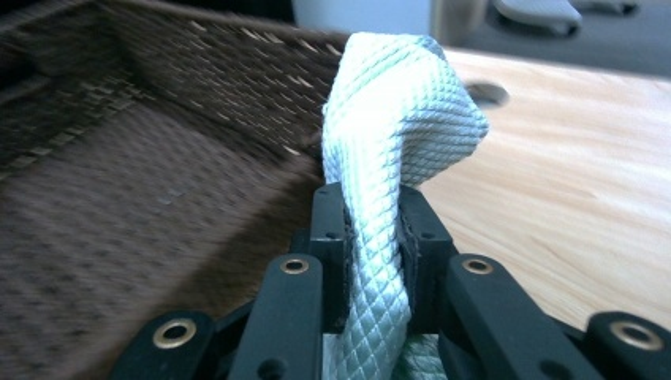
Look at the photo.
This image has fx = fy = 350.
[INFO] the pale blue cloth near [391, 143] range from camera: 3.5 inches
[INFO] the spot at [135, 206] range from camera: 11.5 inches
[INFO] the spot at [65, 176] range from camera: 13.2 inches
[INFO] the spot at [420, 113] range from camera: 3.6 inches
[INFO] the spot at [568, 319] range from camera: 7.3 inches
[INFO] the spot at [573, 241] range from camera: 8.6 inches
